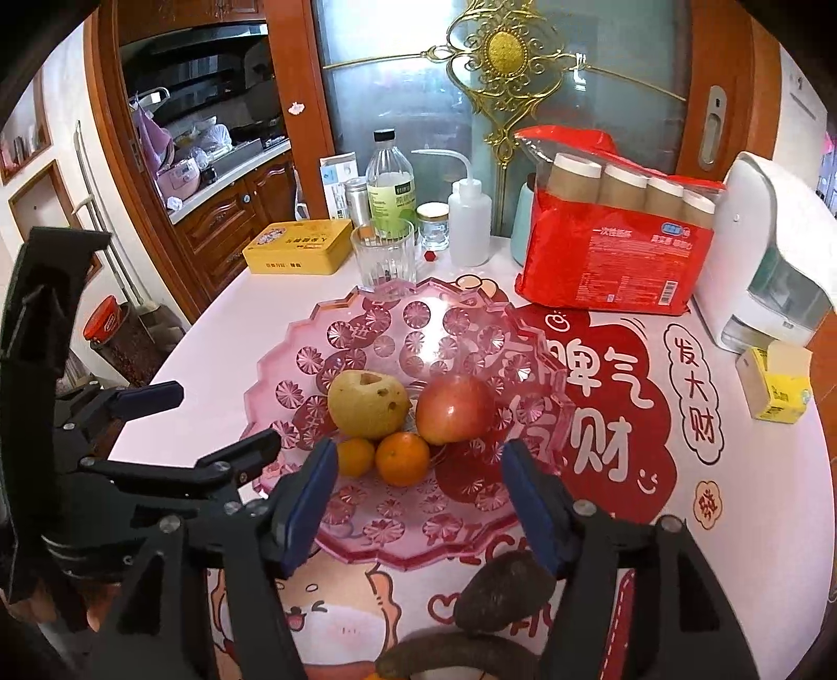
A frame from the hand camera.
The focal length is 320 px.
The camera is separated from the smaller tangerine by 25.0 centimetres.
Of the dark avocado and the yellow pear, the camera is farther from the yellow pear.
The range from the camera to the red apple is 24.8 centimetres.
For the red apple, the width is 6.6 centimetres.
